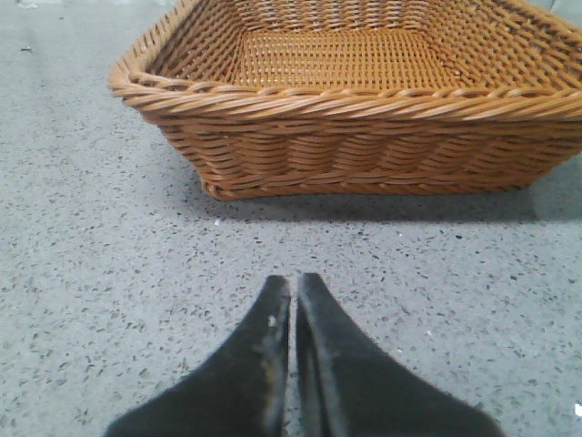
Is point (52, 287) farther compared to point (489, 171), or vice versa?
point (489, 171)

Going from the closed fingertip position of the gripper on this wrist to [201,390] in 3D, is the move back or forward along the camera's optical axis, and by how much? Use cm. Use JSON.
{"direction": "back", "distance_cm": 5.5}

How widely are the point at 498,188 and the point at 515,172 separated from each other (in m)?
0.014

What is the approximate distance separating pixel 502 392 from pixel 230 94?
14.0cm

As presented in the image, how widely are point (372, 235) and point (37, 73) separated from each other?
336 millimetres

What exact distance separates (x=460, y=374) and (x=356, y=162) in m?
0.100

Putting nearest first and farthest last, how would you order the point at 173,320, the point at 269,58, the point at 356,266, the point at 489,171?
the point at 173,320, the point at 356,266, the point at 489,171, the point at 269,58

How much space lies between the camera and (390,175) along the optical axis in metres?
0.218

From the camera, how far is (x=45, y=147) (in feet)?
0.915

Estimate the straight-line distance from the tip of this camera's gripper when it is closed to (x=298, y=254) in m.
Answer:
0.085

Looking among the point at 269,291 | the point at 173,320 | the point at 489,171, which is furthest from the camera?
the point at 489,171

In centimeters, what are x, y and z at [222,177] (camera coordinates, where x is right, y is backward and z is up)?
(-3.4, -21.8, 1.1)

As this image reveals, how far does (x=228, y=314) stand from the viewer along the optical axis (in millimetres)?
173

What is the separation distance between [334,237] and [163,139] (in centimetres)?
14.0

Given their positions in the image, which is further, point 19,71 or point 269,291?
point 19,71

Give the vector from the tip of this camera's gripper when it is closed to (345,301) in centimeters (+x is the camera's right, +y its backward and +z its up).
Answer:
(2.2, -6.2, -0.7)

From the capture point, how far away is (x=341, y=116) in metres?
0.174

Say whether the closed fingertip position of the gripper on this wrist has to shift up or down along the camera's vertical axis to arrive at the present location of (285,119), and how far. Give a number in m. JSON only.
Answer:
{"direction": "up", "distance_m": 0.065}

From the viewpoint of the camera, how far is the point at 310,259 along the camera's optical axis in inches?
7.80

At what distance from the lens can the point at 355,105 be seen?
172mm

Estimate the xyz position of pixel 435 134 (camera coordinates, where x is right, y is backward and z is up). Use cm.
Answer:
(6.1, -19.1, 2.8)

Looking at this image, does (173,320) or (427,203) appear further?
(427,203)

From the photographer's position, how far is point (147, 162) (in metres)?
0.265

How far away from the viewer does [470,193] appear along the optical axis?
0.782ft

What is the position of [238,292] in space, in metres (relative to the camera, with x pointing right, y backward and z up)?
(-0.021, -0.182, -0.037)

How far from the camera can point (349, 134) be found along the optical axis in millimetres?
188

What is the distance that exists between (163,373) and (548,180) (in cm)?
22.1
